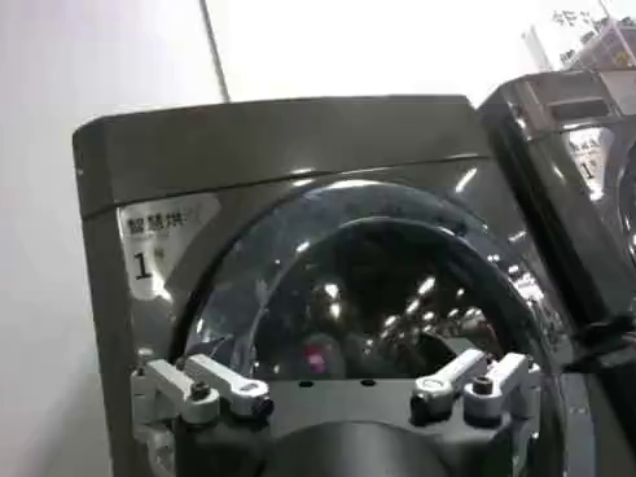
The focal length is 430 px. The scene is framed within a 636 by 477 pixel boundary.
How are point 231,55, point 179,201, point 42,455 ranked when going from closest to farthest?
point 179,201 → point 42,455 → point 231,55

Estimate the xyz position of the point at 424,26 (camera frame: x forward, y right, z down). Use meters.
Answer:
(2.024, 0.501, -1.002)

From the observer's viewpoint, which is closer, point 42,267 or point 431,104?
point 431,104

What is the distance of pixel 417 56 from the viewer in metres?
1.94

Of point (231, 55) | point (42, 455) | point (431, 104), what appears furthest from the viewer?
point (231, 55)

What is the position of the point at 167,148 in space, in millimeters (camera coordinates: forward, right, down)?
(551, -196, -117)

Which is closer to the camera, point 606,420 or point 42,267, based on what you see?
point 606,420

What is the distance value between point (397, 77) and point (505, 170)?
47.20 inches

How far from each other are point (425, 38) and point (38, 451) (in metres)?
2.12

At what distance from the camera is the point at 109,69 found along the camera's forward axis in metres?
1.46

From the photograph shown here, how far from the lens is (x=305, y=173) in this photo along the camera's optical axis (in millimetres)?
597

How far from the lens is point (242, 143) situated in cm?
58.5

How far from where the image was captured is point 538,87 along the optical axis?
83.3 centimetres

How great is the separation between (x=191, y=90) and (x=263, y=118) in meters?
1.06

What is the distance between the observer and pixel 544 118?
0.81 metres

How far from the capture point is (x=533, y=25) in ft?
7.38

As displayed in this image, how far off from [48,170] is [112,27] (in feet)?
2.00

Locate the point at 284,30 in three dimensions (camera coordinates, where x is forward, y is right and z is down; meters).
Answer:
(1.763, -0.141, -0.862)

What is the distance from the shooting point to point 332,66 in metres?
1.77

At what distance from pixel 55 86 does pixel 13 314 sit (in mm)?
752

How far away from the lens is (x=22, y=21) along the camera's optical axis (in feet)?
4.66

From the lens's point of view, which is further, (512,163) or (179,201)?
(512,163)

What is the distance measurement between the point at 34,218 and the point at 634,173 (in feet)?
4.87
